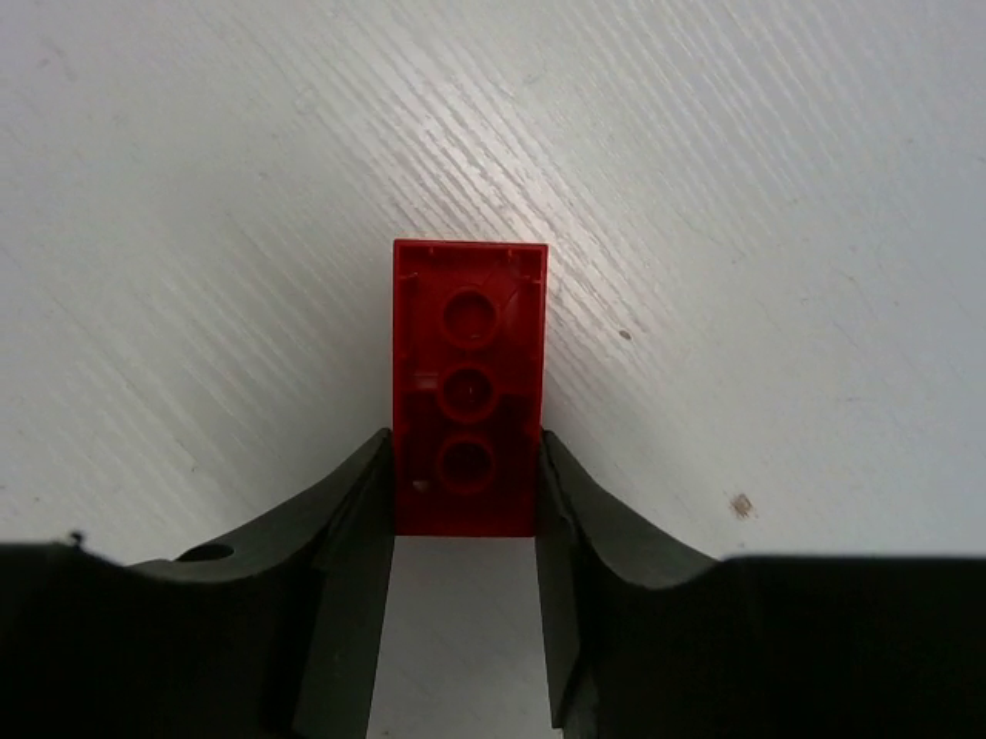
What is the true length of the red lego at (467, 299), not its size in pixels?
Maybe 2.5 inches.
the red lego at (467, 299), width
It's about 1.2 inches across.
